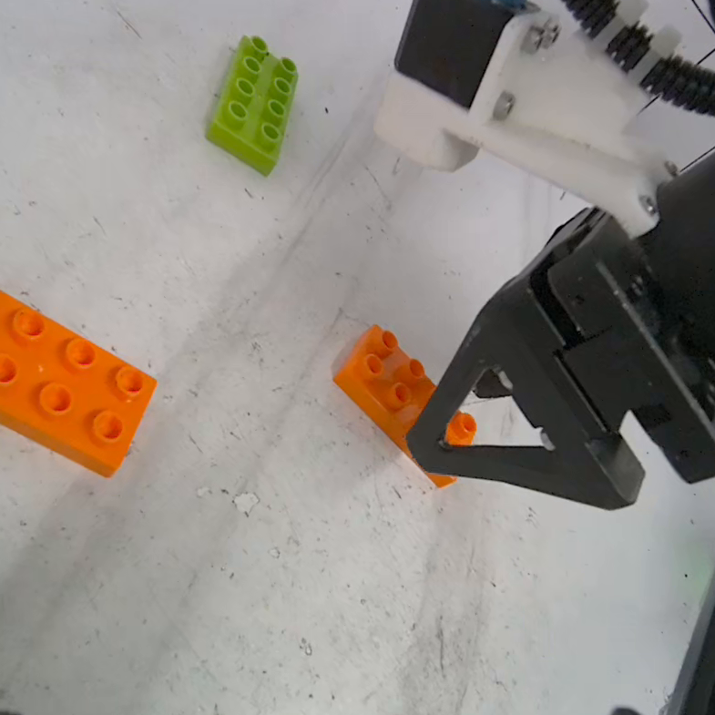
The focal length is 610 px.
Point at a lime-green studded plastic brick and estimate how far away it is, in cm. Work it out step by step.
Position in the image: (248, 128)
Opposite edges: (221, 91), (289, 116)
Apparent size = sqrt((289 - 221)^2 + (116 - 91)^2) = 72 px
True size ≈ 3.1 cm
Depth = focal length * true size / apparent size = 610 * 3.1 / 72 = 26.3 cm
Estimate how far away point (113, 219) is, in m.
0.217
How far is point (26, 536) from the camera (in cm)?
16.5
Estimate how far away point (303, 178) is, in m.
0.282
